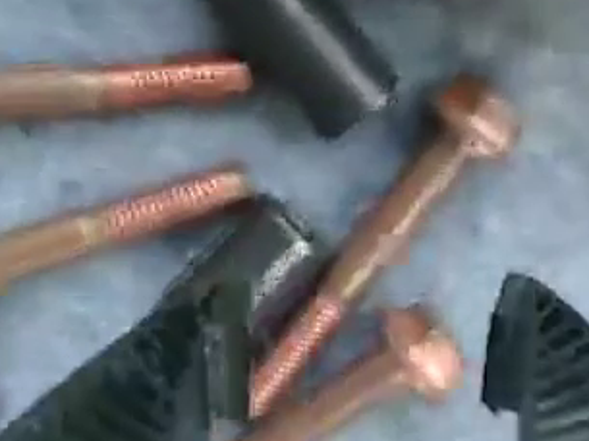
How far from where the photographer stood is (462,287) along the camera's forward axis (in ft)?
0.541

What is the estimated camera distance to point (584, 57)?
0.154 m

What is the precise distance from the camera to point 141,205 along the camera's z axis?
161mm

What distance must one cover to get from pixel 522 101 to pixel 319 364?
6.3cm

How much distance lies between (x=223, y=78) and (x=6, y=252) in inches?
1.95

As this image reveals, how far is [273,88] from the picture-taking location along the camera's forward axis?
159mm

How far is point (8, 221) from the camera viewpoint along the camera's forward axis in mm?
169

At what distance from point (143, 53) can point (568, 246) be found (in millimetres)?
87

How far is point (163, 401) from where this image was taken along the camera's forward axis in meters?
0.103

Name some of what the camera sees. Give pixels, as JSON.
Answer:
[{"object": "short sleeve", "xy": [242, 267]}]

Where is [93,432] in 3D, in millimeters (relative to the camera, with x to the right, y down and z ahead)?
(-21, 22, 97)

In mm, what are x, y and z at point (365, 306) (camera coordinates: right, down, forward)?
(14, 16, 167)

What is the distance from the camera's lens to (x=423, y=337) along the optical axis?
153 mm

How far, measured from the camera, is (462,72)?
15.5cm

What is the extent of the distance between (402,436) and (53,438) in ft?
0.299
